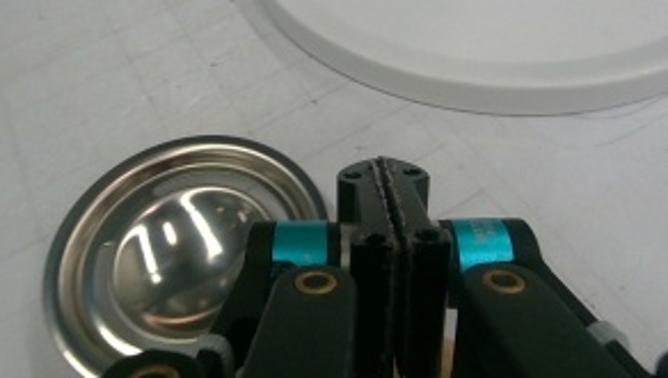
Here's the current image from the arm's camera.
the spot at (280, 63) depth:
18 cm
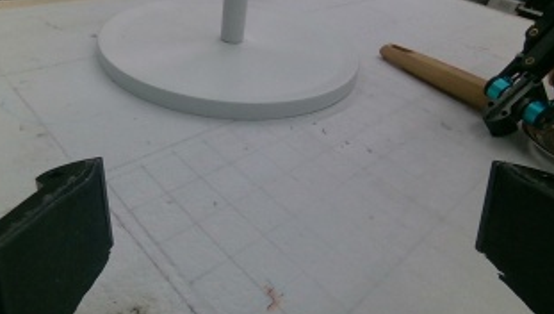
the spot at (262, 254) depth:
16 cm
